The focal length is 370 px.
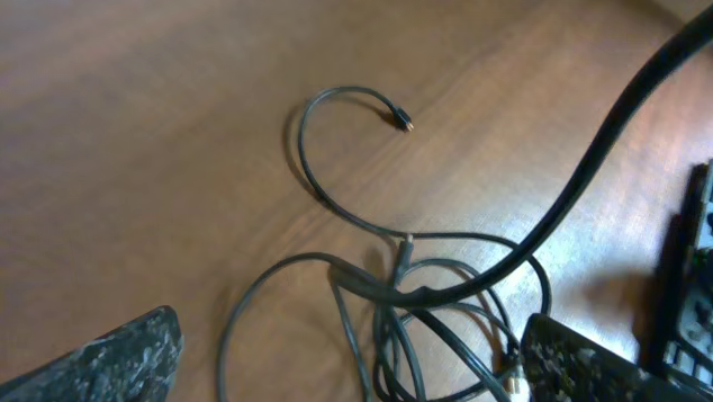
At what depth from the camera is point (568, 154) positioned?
0.46 m

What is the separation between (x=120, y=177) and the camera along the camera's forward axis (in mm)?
315

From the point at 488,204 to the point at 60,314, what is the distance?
15.33 inches

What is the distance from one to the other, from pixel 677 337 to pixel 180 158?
50.5 cm

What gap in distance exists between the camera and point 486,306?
34.3 centimetres

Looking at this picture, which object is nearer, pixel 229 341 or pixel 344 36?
pixel 229 341

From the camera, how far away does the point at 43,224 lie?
285 mm

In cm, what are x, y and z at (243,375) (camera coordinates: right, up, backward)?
(-8.5, -13.1, -27.3)

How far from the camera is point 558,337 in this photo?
0.267 ft

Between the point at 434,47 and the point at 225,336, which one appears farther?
the point at 434,47

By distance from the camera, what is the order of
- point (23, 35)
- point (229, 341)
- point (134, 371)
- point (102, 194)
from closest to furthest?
point (134, 371), point (229, 341), point (102, 194), point (23, 35)

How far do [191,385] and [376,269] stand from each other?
170mm

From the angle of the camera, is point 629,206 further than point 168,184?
Yes

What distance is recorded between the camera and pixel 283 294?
305 mm

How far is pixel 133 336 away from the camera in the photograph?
7.5 cm

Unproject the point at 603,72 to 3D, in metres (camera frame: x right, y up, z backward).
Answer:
(0.378, 0.196, -0.551)

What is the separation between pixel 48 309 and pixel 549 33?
27.24 inches

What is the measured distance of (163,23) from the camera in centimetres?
39.6

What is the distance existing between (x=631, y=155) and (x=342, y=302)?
0.45 metres

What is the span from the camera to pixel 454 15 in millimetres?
524

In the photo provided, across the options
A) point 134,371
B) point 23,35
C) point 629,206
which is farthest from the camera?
point 629,206

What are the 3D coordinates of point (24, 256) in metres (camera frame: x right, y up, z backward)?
(-0.250, -0.042, -0.273)

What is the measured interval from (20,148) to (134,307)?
0.566 ft
